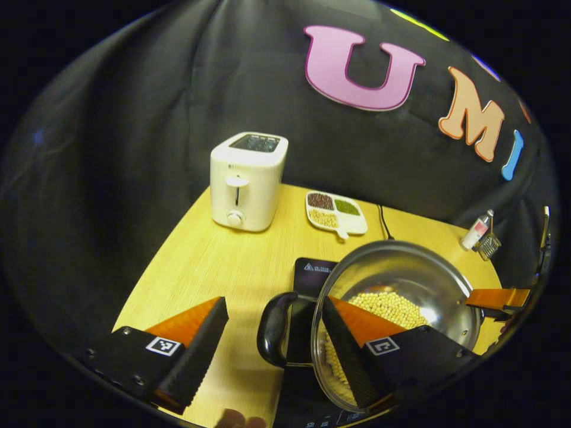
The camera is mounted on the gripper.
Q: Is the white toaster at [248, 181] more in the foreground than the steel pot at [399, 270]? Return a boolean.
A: False
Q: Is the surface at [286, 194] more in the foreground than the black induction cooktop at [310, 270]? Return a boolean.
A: False
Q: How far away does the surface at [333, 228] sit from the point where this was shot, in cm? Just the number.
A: 39.3
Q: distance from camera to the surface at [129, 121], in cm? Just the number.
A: 25.6
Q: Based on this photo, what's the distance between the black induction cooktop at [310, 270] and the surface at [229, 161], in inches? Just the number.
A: 8.5
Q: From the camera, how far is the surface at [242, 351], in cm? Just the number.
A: 17.0
